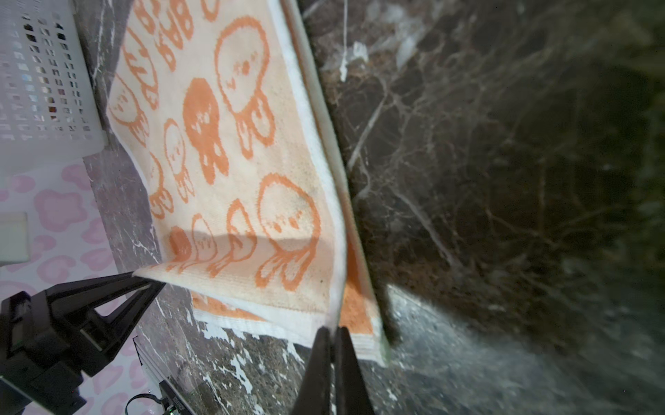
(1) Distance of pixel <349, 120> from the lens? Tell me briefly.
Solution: It's 0.102 m away.
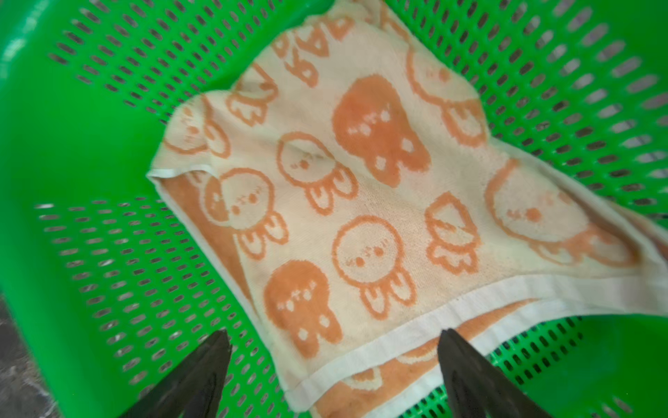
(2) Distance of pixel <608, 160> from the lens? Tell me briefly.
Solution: It's 0.108 m away.
